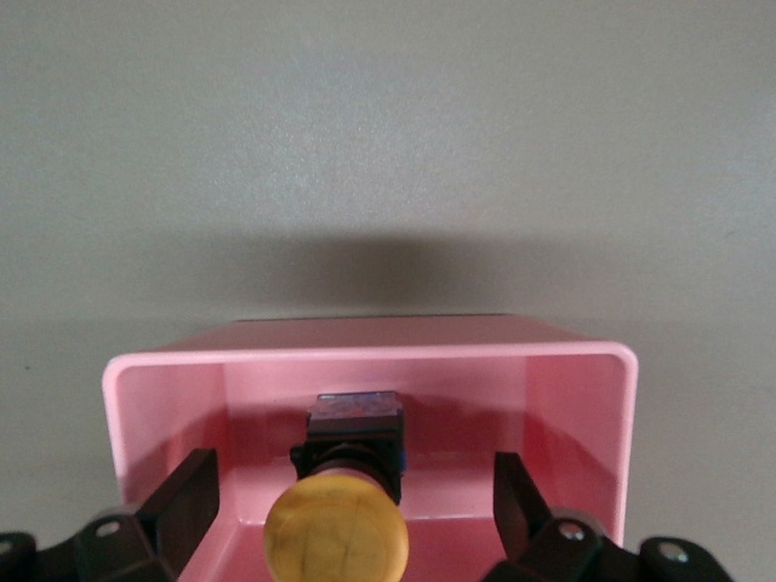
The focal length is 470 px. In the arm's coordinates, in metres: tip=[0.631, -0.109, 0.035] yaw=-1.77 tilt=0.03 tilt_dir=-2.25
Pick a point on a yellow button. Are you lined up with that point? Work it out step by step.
Yellow button: at (337, 535)
Where the gripper would land: (360, 463)
Error right in the picture ≈ -0.005 m
Error up in the picture ≈ 0.004 m
Picture right, in the arm's axes = (cos(yaw), sin(yaw)) = (cos(-1.77), sin(-1.77)) = (-0.198, -0.980)
Picture up, in the arm's axes = (-sin(yaw), cos(yaw)) = (0.980, -0.198)
Move = error right × picture right + error up × picture up = -0.005 × (-0.198, -0.980) + 0.004 × (0.980, -0.198) = (0.005, 0.004) m
Goal = tip + move = (0.631, -0.109) + (0.005, 0.004) = (0.636, -0.105) m
Distance to move = √(0.005² + 0.004²) = 0.006 m
Lined up (within 0.02 m)? 0.006 < 0.02, so yes
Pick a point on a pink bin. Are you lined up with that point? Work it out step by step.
Pink bin: at (365, 355)
Where the gripper would land: (360, 463)
Error right in the picture ≈ 0.003 m
Error up in the picture ≈ 0.047 m
Picture right, in the arm's axes = (cos(yaw), sin(yaw)) = (cos(-1.77), sin(-1.77)) = (-0.198, -0.980)
Picture up, in the arm's axes = (-sin(yaw), cos(yaw)) = (0.980, -0.198)
Move = error right × picture right + error up × picture up = 0.003 × (-0.198, -0.980) + 0.047 × (0.980, -0.198) = (0.045, -0.012) m
Goal = tip + move = (0.631, -0.109) + (0.045, -0.012) = (0.676, -0.121) m
Distance to move = √(0.045² + (-0.012)²) = 0.047 m
Lined up (within 0.02 m)? 0.047 ≥ 0.02, so no
